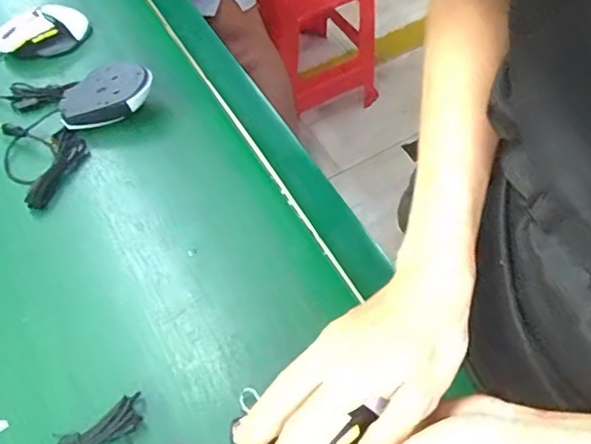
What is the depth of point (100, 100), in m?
0.654
